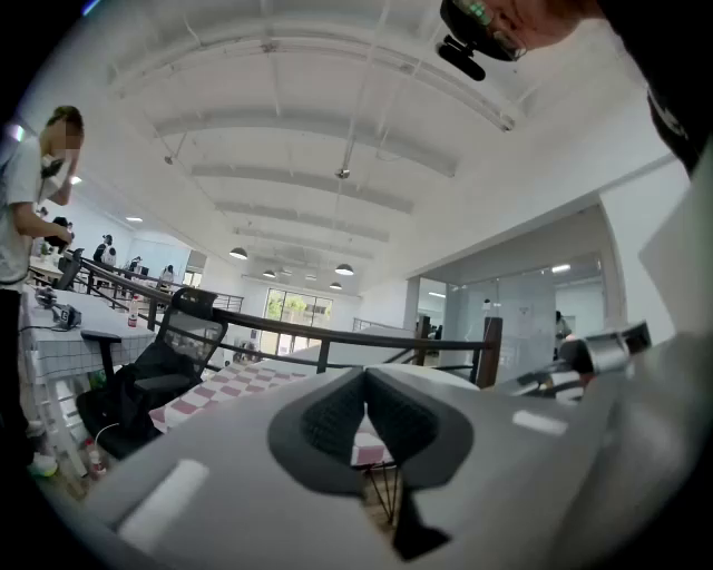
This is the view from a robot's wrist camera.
Is the worktop near (217, 391) in front of pixel (363, 150), as seen from the camera? Write 1 for yes and 0 for no.
1
Compared with pixel (480, 325), is pixel (296, 217) closer to the camera? Write 1 for yes and 0 for no.
0
What's the depth to pixel (393, 256)? No need to be exact. Reply in plain English.
Relative to the camera, pixel (393, 256) sits at a depth of 15 ft.
Give the depth of pixel (232, 213) relative to the camera. No need to be exact. Reply in plain English.
The camera is separated from pixel (232, 213) by 13 ft.
how far pixel (466, 334) from pixel (363, 150)
No need to be exact. Reply in plain English.
In the real scene, pixel (466, 334) and pixel (363, 150) are separated by 15 ft, point to point.
What's the z-distance of pixel (466, 334) from the camera? No need to be exact. Reply in plain English.
Measured from the camera, pixel (466, 334) is 13 ft away.
Pixel (456, 279) is how far from the camera? No need to be exact. Reply in plain English.
Relative to the camera, pixel (456, 279) sits at a depth of 13 ft.
